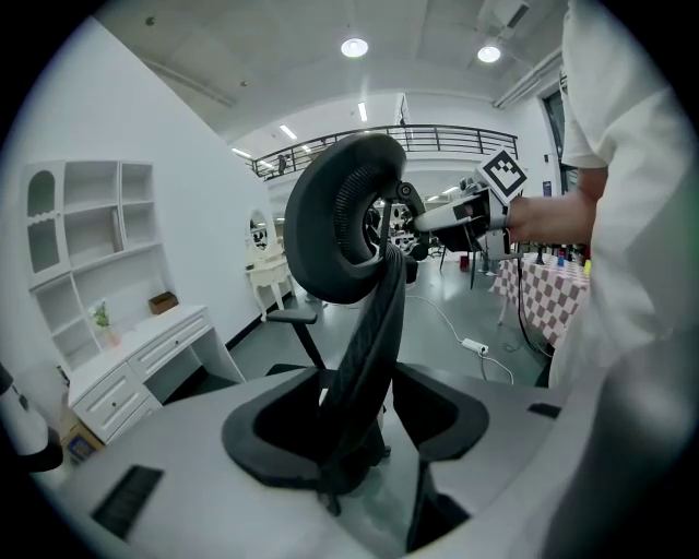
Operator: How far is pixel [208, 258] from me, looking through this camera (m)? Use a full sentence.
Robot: From the viewpoint of this photo, pixel [208, 258] is 1.40m away.
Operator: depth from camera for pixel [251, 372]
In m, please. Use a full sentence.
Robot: The scene depth at pixel [251, 372] is 1.30m.
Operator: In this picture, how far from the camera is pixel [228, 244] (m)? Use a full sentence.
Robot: Relative to the camera, pixel [228, 244] sits at a depth of 1.71m.
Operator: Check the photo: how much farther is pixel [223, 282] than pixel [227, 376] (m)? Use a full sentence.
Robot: The depth of pixel [223, 282] minus the depth of pixel [227, 376] comes out to 0.46m.
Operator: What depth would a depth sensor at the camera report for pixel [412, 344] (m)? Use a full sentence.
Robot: Pixel [412, 344] has a depth from the camera of 1.46m.
